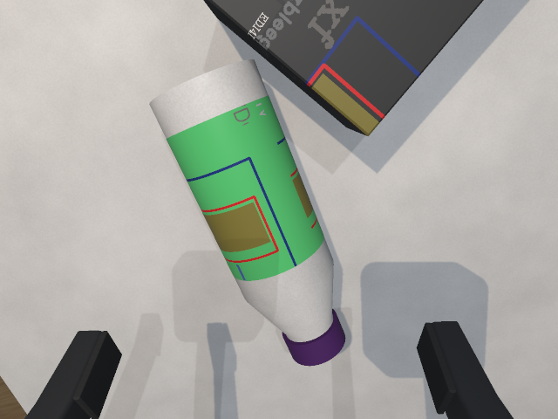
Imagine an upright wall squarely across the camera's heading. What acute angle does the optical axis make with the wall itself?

17 degrees.

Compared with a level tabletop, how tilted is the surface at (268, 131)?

53 degrees.

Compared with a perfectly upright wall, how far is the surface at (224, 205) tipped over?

70 degrees.

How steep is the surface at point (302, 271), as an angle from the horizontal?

25 degrees.

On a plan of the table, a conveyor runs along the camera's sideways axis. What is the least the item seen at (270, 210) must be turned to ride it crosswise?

22 degrees.

